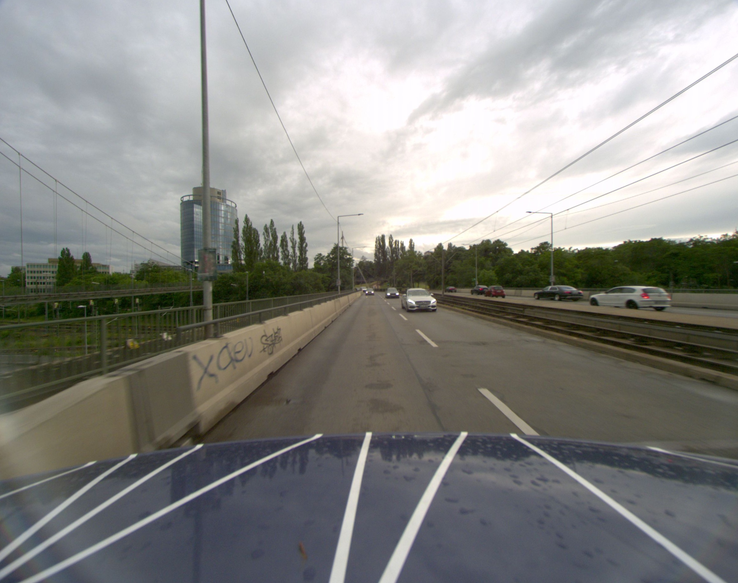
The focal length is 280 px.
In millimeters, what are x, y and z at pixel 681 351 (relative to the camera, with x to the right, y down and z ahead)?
(8472, 1640, 7654)

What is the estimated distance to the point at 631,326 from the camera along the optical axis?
1174cm

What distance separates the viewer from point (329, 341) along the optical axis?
8.89m

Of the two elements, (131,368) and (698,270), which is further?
(698,270)

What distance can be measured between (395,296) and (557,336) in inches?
1150

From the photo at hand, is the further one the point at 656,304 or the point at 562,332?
the point at 656,304

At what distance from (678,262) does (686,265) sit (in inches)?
89.5

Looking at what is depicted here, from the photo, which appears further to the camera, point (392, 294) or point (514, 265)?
point (514, 265)

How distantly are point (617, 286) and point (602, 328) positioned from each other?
2944 inches

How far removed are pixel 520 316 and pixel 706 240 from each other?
90071 mm

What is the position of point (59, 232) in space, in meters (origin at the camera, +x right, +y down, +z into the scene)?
(-46.14, -8.71, 41.90)

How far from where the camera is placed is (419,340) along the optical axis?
363 inches

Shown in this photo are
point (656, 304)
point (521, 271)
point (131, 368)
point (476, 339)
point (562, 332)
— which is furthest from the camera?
point (521, 271)

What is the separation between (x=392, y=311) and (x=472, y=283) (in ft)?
188

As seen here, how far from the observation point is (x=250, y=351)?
14.7 feet

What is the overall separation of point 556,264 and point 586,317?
66740 millimetres

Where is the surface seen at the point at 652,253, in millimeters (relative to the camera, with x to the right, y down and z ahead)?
(76343, -10197, 76002)

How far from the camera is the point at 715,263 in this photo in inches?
2548

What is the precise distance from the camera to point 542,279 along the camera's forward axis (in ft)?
215

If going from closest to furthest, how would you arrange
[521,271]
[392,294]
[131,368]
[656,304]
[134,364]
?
[131,368], [134,364], [656,304], [392,294], [521,271]

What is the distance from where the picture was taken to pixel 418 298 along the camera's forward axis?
741 inches

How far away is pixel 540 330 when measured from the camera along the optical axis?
1179 cm

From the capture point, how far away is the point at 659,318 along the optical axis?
14600 mm
